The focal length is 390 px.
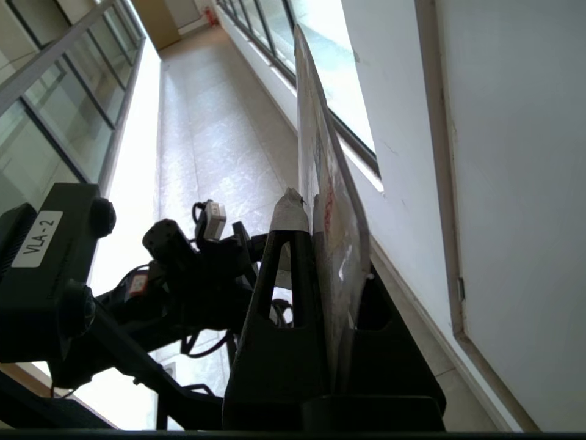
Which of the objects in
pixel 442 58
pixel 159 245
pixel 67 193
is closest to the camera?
pixel 67 193

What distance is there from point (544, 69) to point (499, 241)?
38.6 cm

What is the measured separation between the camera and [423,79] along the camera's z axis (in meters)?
0.772

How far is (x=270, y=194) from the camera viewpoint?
8.720ft

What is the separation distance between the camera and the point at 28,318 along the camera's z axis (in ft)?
0.425

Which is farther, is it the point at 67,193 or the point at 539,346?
the point at 539,346

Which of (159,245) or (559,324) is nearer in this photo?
(159,245)

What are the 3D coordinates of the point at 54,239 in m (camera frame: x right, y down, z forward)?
(-0.100, 0.008, 0.158)

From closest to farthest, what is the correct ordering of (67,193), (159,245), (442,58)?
(67,193) → (159,245) → (442,58)

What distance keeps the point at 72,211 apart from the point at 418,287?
1417mm

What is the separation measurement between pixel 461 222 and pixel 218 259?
2.129 ft

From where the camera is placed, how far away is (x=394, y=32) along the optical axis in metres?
0.801

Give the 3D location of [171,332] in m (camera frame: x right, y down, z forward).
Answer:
(-0.184, 0.169, 0.582)

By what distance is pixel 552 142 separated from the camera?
56.3 centimetres

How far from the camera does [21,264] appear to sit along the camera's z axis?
14.4 cm

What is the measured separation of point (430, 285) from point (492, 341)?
0.264m

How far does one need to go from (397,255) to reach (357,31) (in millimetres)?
865

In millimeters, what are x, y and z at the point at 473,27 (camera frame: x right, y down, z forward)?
(279, -298, 612)

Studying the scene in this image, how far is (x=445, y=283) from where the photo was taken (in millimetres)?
1164

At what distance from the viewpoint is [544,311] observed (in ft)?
2.502

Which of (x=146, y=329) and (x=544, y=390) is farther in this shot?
(x=544, y=390)

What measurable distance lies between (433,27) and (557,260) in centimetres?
45.6

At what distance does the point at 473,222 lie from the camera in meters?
0.886
